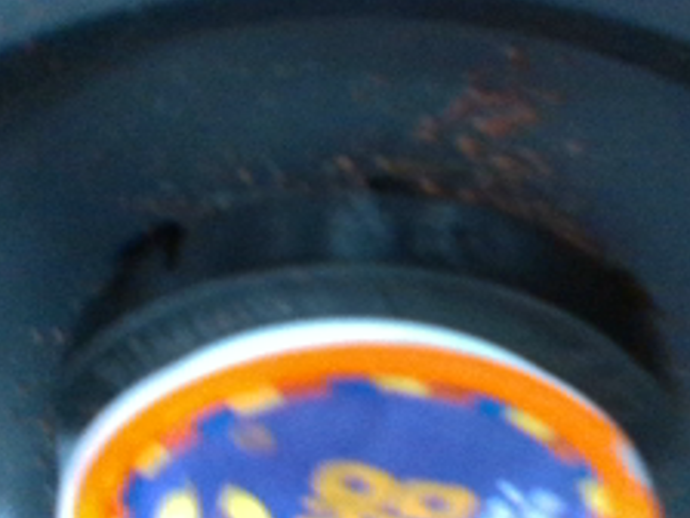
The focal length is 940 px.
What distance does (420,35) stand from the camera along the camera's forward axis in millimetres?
64

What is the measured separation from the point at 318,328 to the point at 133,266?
0.74 inches

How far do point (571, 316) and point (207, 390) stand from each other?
2.8 cm

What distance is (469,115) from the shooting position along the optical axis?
6.8 centimetres

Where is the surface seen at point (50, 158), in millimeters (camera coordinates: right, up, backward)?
(-22, 8, -72)

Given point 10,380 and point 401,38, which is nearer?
point 401,38

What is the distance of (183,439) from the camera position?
7.3 cm

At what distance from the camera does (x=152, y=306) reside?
7.4 cm

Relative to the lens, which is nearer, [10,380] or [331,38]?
[331,38]

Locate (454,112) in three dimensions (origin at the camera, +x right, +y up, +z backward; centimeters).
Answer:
(0.8, 1.1, -6.8)

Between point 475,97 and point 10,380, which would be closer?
point 475,97

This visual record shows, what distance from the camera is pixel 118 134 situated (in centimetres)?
7.1

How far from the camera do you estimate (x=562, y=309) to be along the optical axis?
72 mm

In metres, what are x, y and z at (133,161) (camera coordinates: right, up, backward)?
(-0.016, 0.007, -0.073)

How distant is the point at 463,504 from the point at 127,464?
0.089 feet

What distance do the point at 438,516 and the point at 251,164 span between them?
3.2cm

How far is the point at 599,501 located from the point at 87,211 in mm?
48

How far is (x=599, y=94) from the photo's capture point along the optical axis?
6.6cm

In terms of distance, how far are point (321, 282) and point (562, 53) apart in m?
0.024

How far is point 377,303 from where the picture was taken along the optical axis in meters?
0.070

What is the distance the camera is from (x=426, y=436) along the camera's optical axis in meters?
0.073
